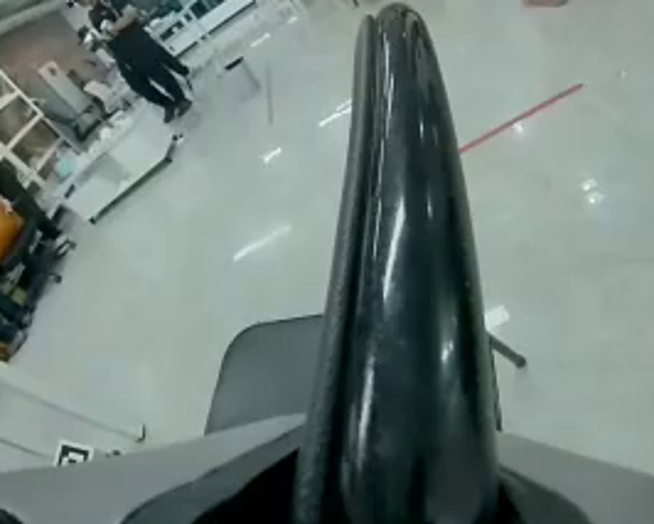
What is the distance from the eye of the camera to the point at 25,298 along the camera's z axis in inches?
112.25

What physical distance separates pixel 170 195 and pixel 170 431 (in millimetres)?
1628

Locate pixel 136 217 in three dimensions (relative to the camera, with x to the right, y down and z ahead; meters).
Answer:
(-1.359, -0.298, 2.512)

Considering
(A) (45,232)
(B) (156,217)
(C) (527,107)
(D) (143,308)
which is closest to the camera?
(C) (527,107)

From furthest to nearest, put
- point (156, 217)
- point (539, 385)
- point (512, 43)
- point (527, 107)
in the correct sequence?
point (156, 217) > point (512, 43) > point (527, 107) > point (539, 385)

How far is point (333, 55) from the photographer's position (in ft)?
7.84

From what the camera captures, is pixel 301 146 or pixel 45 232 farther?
pixel 45 232

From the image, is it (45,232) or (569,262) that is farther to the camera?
(45,232)

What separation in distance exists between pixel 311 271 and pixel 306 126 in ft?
3.30

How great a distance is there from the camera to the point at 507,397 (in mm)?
734

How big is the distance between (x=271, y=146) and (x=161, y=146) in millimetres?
1311

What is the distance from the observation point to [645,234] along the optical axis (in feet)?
2.36

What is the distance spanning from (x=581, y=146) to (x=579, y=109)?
7.63 inches

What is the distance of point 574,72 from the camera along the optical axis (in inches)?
44.36

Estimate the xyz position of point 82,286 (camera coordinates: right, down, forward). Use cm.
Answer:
(-169.6, 18.9, 237.5)

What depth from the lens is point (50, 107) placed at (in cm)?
418.4

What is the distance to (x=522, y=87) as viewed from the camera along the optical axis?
1.23 metres

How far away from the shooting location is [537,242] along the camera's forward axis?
0.88 m

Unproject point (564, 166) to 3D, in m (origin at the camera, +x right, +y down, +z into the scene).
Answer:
(0.707, -0.282, 0.953)

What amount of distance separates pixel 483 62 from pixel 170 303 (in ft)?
5.88

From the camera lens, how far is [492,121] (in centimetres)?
121.0

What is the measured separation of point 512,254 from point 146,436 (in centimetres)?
137.5

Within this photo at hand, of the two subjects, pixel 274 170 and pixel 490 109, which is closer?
pixel 490 109
